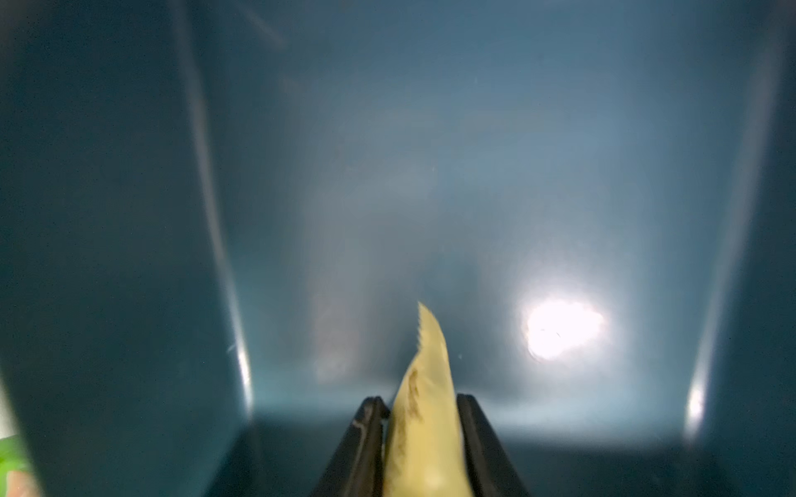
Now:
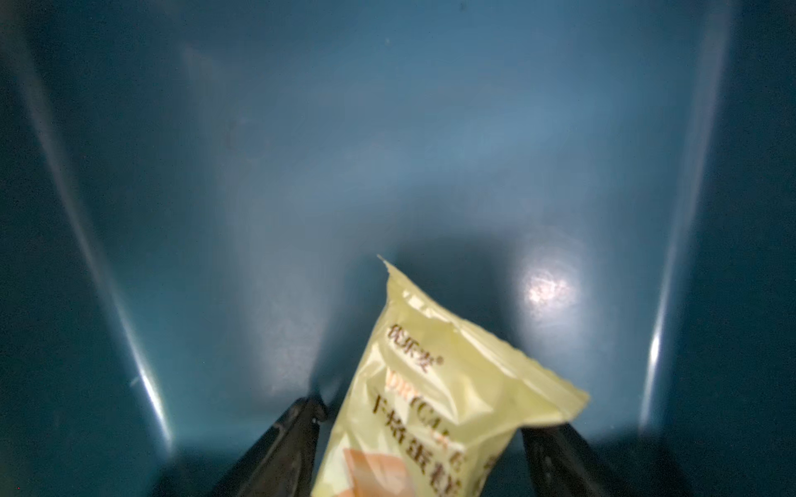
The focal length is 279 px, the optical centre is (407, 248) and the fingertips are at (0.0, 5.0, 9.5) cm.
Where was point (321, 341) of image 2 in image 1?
[368, 333]
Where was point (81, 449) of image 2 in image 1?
[197, 393]
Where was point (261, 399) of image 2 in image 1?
[317, 377]
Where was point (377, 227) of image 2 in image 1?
[429, 237]
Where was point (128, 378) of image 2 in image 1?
[228, 344]
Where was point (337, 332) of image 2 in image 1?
[386, 326]
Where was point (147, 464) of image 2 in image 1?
[232, 419]
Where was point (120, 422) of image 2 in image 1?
[220, 379]
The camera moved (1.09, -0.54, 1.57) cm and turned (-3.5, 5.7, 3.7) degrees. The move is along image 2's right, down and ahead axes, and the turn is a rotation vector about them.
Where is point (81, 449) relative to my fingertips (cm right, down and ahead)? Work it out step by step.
Same point in image 1: (197, 393)
Lens distortion: small
Without the rotation = (197, 393) rotated by (3.5, -5.7, -3.7) degrees = (168, 397)
Disparity in x = 168 − 81 = 87 px
Pixels from centre = 168 − 407 = -239 px
Depth = (focal length × move right − pixels from centre × move ahead) ÷ disparity = (279 × 1.09 − (-239) × 1.57) ÷ 87 = (304.11 − (-375.23)) ÷ 87 = 679.34 ÷ 87 = 7.8 cm
Right of the camera ≈ -9.2 cm
Down from the camera ≈ 5.3 cm
Offset = (right, down, depth) − fingertips = (-9.2, 5.3, 7.8) − (0.0, 5.0, 9.5) = (-9.2, 0.3, -1.7) cm
Would the fingertips close on that exact spot? no
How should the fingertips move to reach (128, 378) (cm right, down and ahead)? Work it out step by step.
Same point in image 1: (228, 344)
Lens distortion: small
Without the rotation = (228, 344) rotated by (3.5, -5.7, -3.7) degrees = (197, 344)
Disparity in x = 197 − 128 = 69 px
Pixels from centre = 197 − 407 = -210 px
Depth = (focal length × move right − pixels from centre × move ahead) ÷ disparity = (279 × 1.09 − (-210) × 1.57) ÷ 69 = (304.11 − (-329.7)) ÷ 69 = 633.81 ÷ 69 = 9.2 cm
Right of the camera ≈ -9.2 cm
Down from the camera ≈ 4.0 cm
Offset = (right, down, depth) − fingertips = (-9.2, 4.0, 9.2) − (0.0, 5.0, 9.5) = (-9.2, -1.0, -0.3) cm
Would the fingertips close on that exact spot? no
